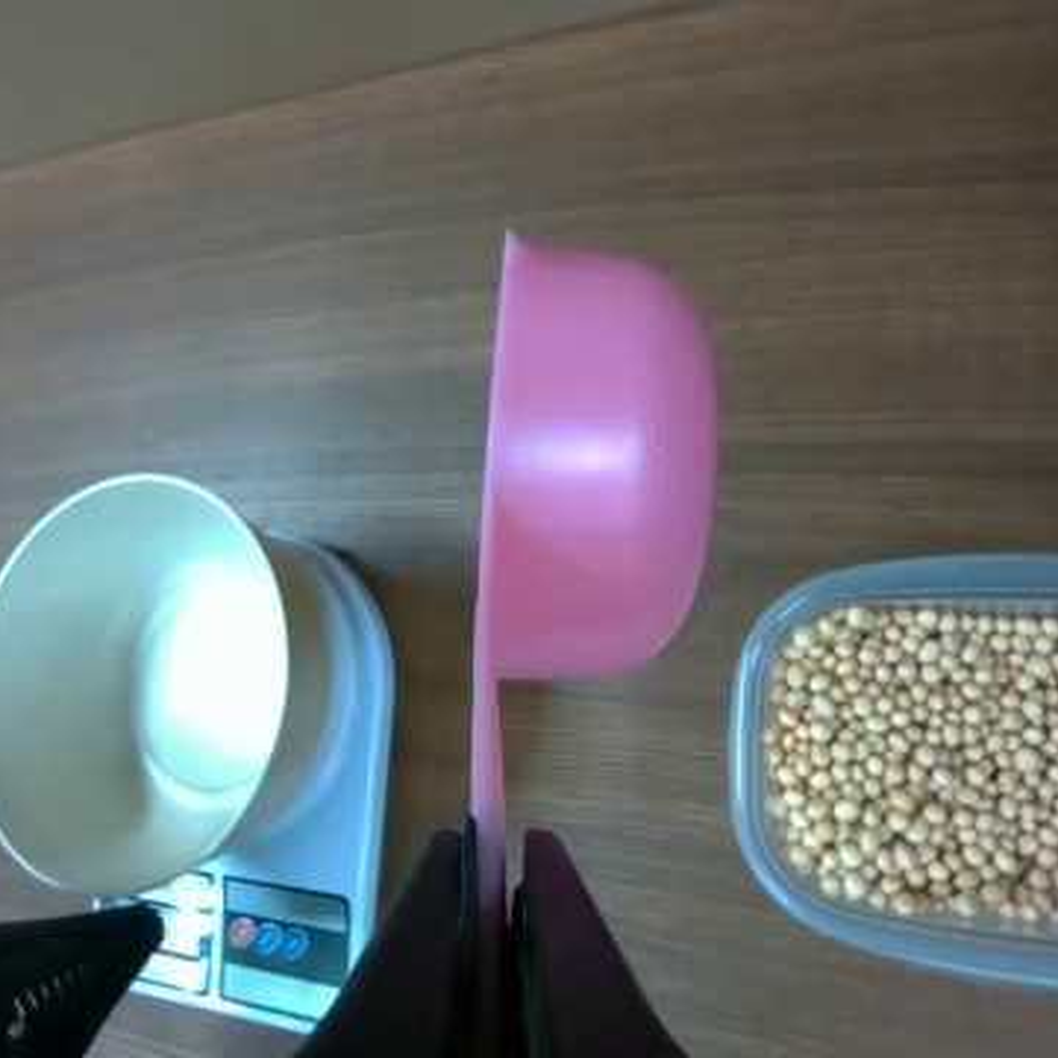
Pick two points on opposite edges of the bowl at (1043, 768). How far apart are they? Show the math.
Actual size ≈ 12.2 cm
Edge pixels: (1043, 556), (1043, 985)
Apparent size = 985 − 556 = 429 px
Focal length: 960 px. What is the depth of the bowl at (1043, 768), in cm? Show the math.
Depth = focal length × actual size ÷ apparent size = 960 × 12.2 ÷ 429 = 27.3 cm
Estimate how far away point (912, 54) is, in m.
0.409
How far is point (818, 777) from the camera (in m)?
0.302
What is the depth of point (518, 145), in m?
0.480
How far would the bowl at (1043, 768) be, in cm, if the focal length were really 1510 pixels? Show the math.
Depth = focal length × actual size ÷ apparent size = 1510 × 12.2 ÷ 429 = 42.9 cm
